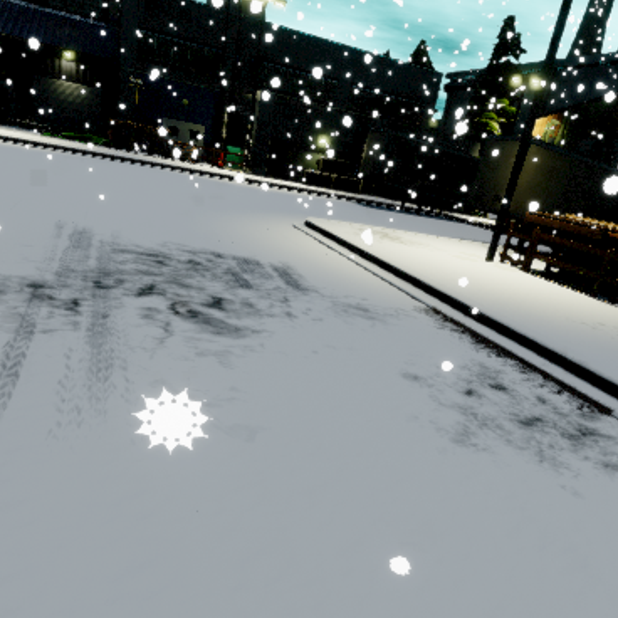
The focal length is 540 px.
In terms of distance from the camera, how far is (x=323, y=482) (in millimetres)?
3802

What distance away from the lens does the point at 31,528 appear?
9.45 feet

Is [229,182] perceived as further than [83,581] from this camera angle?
Yes

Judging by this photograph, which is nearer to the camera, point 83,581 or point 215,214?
point 83,581

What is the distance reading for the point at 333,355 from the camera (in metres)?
6.59

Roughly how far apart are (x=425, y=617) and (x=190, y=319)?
16.5 feet

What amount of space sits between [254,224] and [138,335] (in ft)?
36.4

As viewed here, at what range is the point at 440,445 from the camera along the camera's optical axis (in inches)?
184

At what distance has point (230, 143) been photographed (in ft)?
146

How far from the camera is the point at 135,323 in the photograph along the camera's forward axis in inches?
255

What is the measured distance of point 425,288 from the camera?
11.0 metres

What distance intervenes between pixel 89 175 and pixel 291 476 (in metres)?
20.3

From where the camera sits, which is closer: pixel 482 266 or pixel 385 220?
pixel 482 266

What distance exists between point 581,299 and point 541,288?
3.25 feet

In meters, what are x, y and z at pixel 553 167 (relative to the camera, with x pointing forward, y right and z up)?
(21.88, 9.55, 5.37)

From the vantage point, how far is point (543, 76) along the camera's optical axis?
594 inches

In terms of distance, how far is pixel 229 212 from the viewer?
18489 mm

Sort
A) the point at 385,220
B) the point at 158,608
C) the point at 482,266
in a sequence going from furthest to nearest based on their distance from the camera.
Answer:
the point at 385,220 > the point at 482,266 > the point at 158,608

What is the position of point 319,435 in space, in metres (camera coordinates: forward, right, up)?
(4.48, 0.09, -1.09)

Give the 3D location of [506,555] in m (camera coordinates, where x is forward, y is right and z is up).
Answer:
(3.29, 1.30, -1.62)

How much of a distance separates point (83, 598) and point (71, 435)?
1.59 meters

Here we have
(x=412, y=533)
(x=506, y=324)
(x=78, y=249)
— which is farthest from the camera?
(x=78, y=249)

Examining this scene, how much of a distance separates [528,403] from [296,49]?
43476 millimetres
